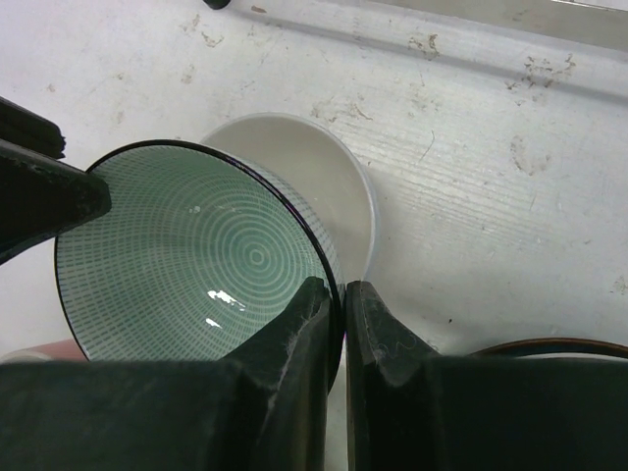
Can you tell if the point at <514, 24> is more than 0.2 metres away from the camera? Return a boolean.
true
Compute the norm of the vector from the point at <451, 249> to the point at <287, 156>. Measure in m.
About 0.113 metres, straight-line.
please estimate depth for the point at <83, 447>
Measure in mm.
The point at <83, 447> sits about 31 millimetres away.
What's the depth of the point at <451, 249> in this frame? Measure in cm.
24.7 centimetres or so.
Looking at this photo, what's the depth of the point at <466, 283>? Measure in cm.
It's 24.3 centimetres away.
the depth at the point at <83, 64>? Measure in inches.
Its depth is about 14.0 inches.
